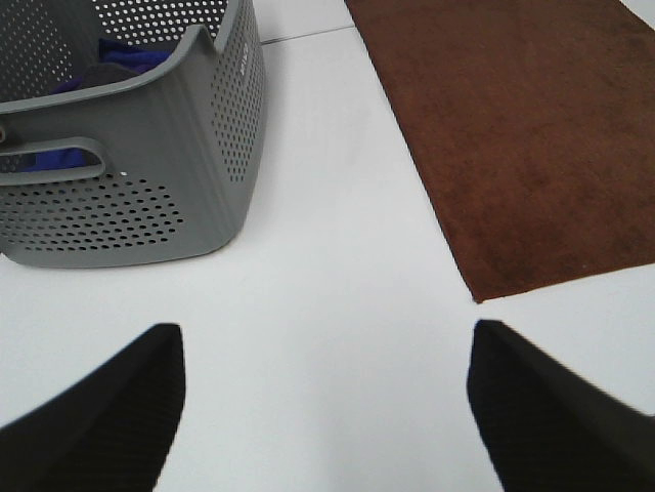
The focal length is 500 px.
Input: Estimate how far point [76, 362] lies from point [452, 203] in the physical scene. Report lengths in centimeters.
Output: ~35.5 centimeters
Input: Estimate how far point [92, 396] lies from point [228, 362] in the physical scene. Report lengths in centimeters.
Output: ~32.8 centimeters
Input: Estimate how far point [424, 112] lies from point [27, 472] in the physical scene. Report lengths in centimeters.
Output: ~54.9 centimeters
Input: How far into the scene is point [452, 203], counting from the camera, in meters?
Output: About 0.477 meters from the camera.
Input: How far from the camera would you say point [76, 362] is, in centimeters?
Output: Depth: 41.6 centimeters.
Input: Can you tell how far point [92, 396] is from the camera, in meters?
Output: The camera is 0.084 meters from point [92, 396].
